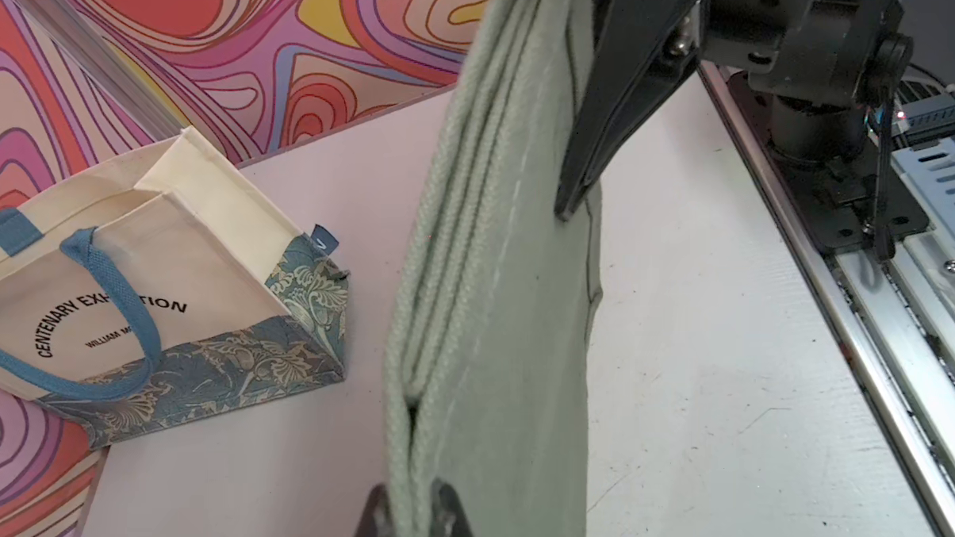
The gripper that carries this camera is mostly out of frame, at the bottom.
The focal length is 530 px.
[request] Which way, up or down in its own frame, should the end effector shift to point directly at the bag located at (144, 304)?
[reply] Down.
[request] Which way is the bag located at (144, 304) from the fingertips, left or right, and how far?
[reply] 9.1 inches left.
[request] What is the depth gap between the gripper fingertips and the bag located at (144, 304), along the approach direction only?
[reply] 12.5 inches.
